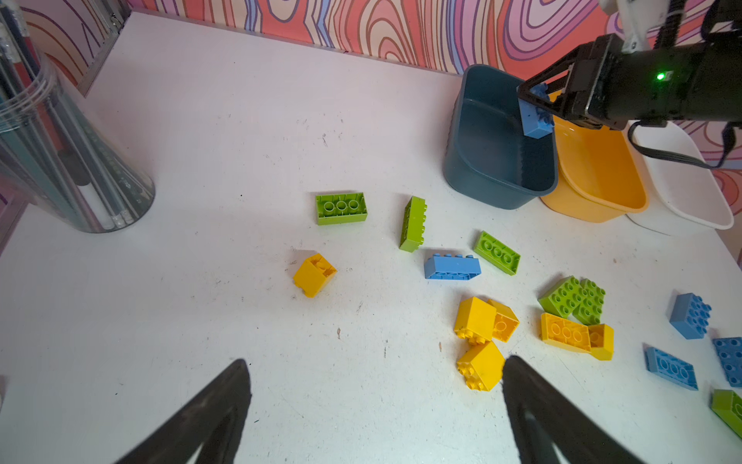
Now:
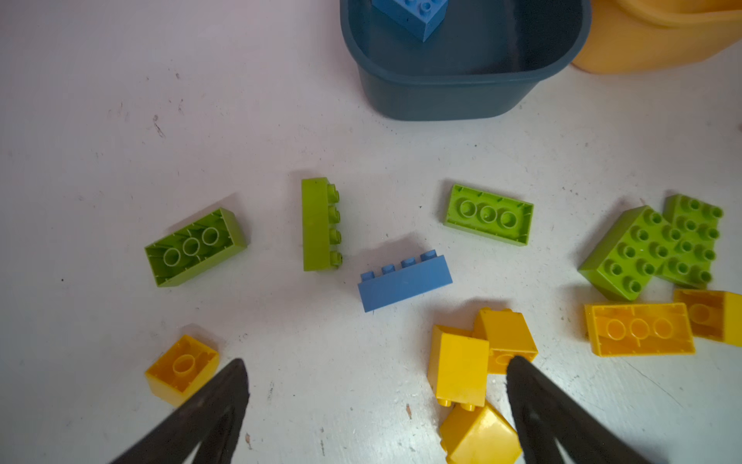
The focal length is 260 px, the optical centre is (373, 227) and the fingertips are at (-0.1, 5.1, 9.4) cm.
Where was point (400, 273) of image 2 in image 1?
[454, 259]
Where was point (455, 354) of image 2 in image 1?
[479, 309]
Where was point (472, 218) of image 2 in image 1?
[489, 251]
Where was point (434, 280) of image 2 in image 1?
[471, 269]
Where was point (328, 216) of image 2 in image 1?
[423, 218]
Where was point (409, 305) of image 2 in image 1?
[449, 286]
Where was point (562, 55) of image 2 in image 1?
[544, 190]
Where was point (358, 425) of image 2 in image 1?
[409, 345]
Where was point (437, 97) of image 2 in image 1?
[485, 186]
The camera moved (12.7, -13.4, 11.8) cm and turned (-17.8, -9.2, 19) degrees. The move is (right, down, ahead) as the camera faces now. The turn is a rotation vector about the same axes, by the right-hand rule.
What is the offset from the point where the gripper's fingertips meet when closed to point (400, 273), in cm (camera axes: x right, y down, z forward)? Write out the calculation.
Match in image 1: (454, 259)
Lens distortion: small
Without the rotation = (454, 259) rotated by (17.8, 9.2, -19) degrees = (498, 140)
Shift in y = 140 − 273 = -133 px
Pixels from centre = 140 − 227 = -87 px
Depth = (focal length × move down − pixels from centre × move ahead) ÷ shift = (260 × (-13.4) − (-87) × 11.8) ÷ (-133) = (-3484 − (-1026.6)) ÷ (-133) = -2457.4 ÷ (-133) = 18.5 cm
Right of the camera ≈ 1.9 cm
Down from the camera ≈ 3.1 cm
Offset = (right, down, depth) − fingertips = (1.9, 3.1, 18.5) − (-0.1, 5.1, 9.4) = (2.0, -2.0, 9.1) cm
Is that point where the fingertips would close? no
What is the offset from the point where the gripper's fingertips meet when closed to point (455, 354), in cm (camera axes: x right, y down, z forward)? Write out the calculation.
Match in image 1: (479, 309)
Lens distortion: small
Without the rotation = (479, 309) rotated by (17.8, 9.2, -19) degrees = (537, 182)
Shift in y = 182 − 354 = -172 px
Pixels from centre = 182 − 227 = -45 px
Depth = (focal length × move down − pixels from centre × move ahead) ÷ shift = (260 × (-13.4) − (-45) × 11.8) ÷ (-172) = (-3484 − (-531)) ÷ (-172) = -2953 ÷ (-172) = 17.2 cm
Right of the camera ≈ 5.5 cm
Down from the camera ≈ 7.9 cm
Offset = (right, down, depth) − fingertips = (5.5, 7.9, 17.2) − (-0.1, 5.1, 9.4) = (5.6, 2.8, 7.8) cm
Is that point where the fingertips would close? no
